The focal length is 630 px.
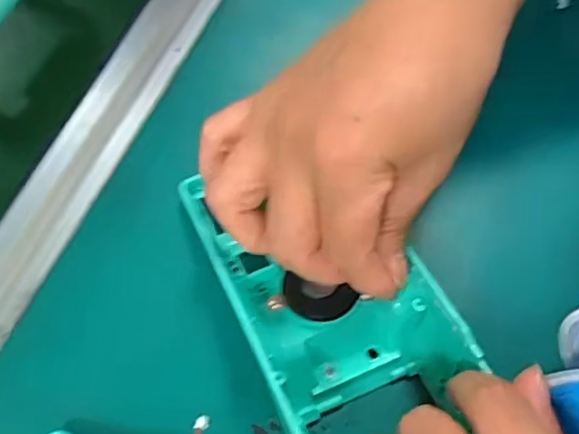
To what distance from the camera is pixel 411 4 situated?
240 millimetres

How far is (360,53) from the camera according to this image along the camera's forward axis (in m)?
0.236

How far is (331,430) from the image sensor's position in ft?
0.928

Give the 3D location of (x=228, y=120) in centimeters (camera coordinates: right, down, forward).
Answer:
(-2.6, -3.9, 26.5)

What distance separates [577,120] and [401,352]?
0.162 meters

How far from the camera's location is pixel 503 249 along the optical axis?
0.324 metres

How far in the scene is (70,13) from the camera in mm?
372

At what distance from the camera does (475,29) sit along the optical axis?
0.764 ft

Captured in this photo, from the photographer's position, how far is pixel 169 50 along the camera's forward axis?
356 millimetres

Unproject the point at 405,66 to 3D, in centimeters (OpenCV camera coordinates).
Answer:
(4.0, -5.1, 22.5)

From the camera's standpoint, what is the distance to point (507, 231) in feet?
1.076

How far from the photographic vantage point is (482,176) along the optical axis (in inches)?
13.21

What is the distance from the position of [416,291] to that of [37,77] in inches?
9.47

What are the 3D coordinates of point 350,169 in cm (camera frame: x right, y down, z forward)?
(2.1, -1.5, 22.0)
